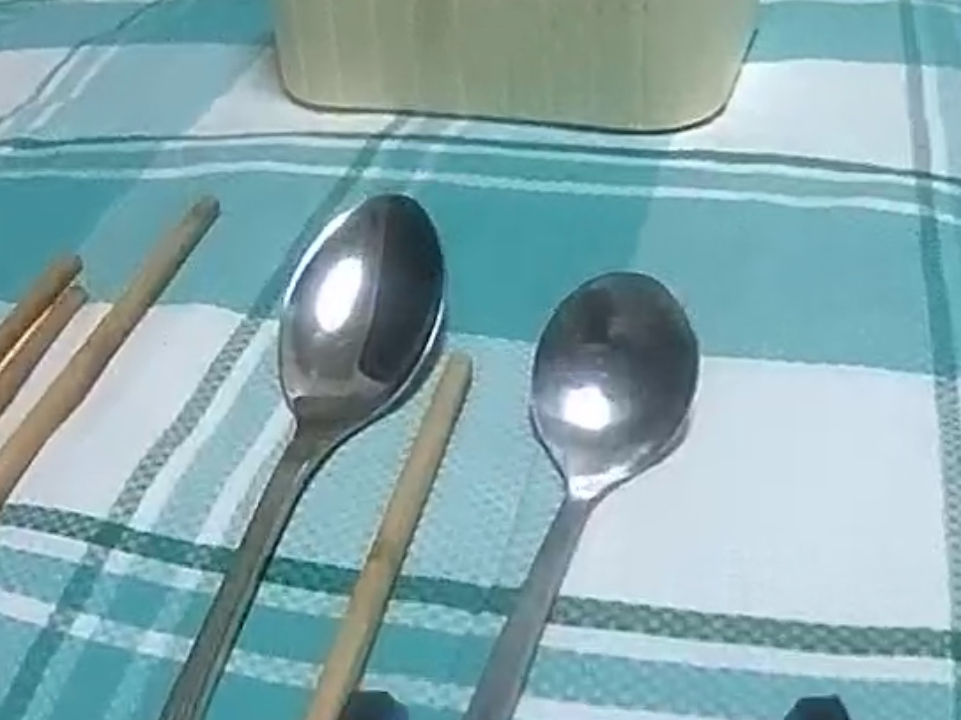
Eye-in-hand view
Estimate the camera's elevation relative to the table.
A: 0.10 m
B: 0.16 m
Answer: B
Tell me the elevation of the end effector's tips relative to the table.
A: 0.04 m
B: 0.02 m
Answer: A
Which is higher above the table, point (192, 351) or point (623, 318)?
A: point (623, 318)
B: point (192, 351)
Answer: A
